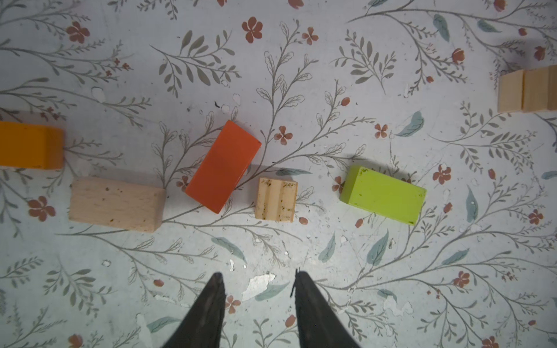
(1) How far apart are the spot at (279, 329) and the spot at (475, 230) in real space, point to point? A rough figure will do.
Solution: 20 cm
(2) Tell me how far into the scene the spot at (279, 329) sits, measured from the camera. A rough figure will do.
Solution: Close to 17 cm.
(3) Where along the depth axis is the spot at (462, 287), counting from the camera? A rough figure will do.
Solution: Depth: 18 cm.
